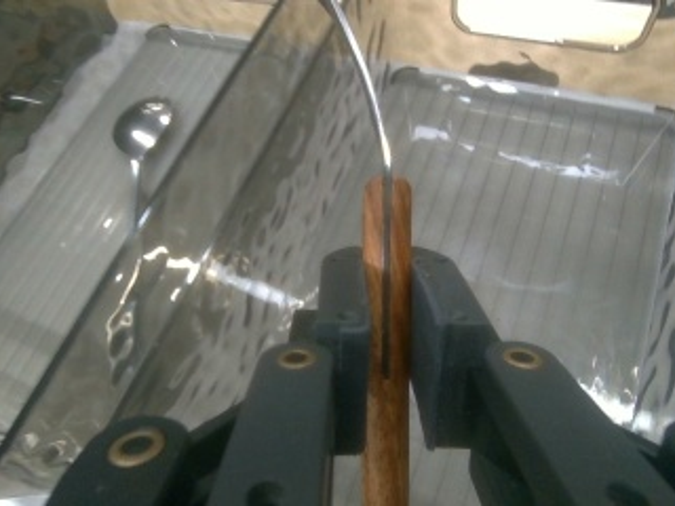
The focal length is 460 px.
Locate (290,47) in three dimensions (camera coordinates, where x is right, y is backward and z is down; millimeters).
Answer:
(-22, -210, -94)

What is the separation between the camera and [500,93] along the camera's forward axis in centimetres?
24.8

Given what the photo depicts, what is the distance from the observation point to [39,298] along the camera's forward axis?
0.24 metres

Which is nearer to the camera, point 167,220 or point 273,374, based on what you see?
point 273,374

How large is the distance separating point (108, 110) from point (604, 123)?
0.951 ft

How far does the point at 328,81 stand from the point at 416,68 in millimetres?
94

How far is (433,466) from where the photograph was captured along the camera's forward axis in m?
0.18

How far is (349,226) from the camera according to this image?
22.9 centimetres

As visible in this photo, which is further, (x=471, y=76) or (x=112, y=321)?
(x=471, y=76)

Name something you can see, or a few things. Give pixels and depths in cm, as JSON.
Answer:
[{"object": "spoon", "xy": [144, 125], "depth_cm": 27.8}, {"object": "fork", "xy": [387, 348], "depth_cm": 9.0}]

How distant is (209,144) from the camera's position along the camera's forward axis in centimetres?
17.9

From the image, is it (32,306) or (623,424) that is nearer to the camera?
(623,424)

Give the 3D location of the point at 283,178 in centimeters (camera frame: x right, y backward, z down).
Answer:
(-2.1, -17.9, -2.9)

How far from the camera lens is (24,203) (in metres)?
0.27

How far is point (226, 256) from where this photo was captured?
0.16 m

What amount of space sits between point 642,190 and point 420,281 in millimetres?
179

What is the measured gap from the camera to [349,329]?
0.241ft

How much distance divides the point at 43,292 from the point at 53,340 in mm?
30
